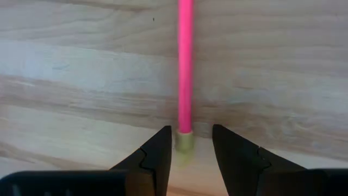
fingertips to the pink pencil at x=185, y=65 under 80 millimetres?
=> yep
